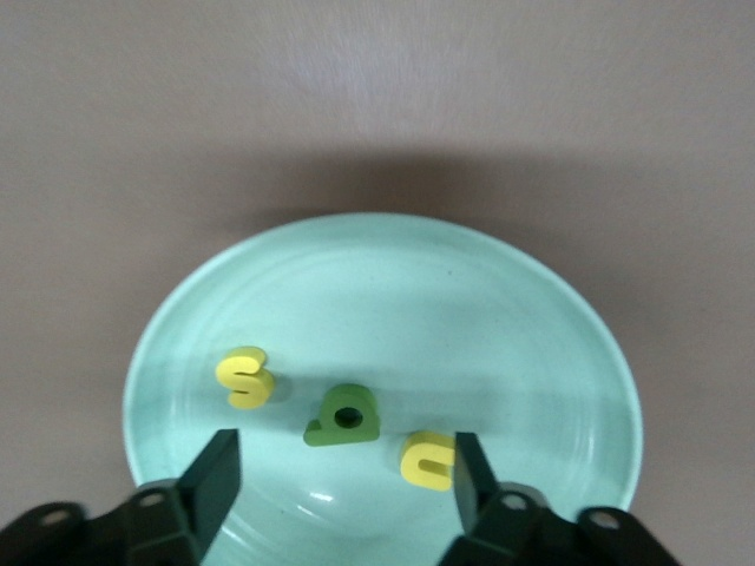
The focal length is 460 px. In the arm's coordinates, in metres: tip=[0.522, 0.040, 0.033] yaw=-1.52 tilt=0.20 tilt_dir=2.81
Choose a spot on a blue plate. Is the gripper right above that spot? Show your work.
Blue plate: at (465, 336)
Going straight down, the gripper lands at: (358, 409)
Offset right in the picture ~ 0.043 m
Offset up in the picture ~ 0.032 m
Picture right, in the arm's axes = (cos(yaw), sin(yaw)) = (cos(-1.52), sin(-1.52)) = (0.051, -0.999)
Picture up, in the arm's axes = (-sin(yaw), cos(yaw)) = (0.999, 0.051)
Move = offset right * picture right + offset up * picture up = 0.043 * (0.051, -0.999) + 0.032 * (0.999, 0.051) = (0.034, -0.041) m
Goal = tip + move = (0.522, 0.040) + (0.034, -0.041) = (0.556, -0.001) m
Length of the move = sqrt(0.034**2 + (-0.041)**2) = 0.053 m
Lined up (within 0.02 m)? 0.053 >= 0.02, so no
